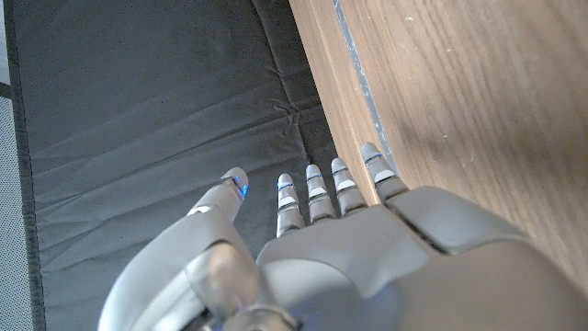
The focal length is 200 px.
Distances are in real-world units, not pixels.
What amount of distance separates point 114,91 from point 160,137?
7.73 inches

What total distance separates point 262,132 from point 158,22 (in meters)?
0.444

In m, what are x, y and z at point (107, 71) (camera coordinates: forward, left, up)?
(0.599, 0.535, 0.268)

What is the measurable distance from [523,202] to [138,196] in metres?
0.686

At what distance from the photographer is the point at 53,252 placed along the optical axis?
0.536 meters

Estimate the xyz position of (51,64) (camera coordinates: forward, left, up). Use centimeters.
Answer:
(61.7, 71.7, 29.4)

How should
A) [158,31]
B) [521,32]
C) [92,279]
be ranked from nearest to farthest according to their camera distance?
[521,32], [92,279], [158,31]

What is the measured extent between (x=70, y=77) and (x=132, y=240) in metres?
0.491

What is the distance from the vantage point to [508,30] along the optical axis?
0.303ft

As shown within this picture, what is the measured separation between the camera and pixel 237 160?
54.7 centimetres

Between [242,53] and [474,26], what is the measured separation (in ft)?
1.903

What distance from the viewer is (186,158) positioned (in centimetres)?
55.1

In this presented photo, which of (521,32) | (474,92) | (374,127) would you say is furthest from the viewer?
(374,127)

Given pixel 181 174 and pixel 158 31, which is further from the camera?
pixel 158 31

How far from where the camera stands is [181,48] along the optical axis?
1.943ft

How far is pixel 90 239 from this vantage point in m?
0.535

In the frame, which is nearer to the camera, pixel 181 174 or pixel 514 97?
pixel 514 97

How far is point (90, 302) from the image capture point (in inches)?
20.11

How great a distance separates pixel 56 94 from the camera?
1.977ft

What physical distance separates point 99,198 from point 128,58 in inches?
14.78

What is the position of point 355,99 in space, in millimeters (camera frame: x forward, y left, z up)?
(293, -94, 94)

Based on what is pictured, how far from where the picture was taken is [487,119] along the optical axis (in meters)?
0.113

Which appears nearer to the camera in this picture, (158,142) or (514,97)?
(514,97)
